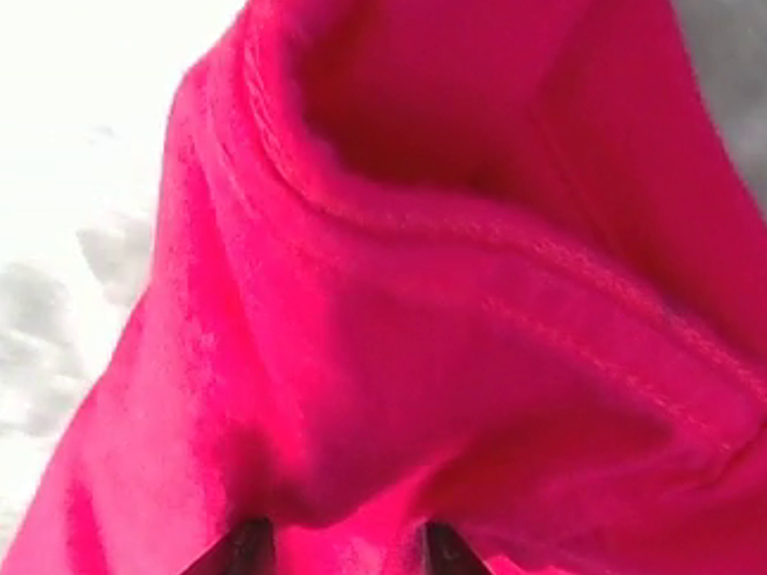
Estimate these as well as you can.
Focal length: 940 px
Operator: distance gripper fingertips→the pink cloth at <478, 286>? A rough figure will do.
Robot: I'd put it at 5 centimeters.
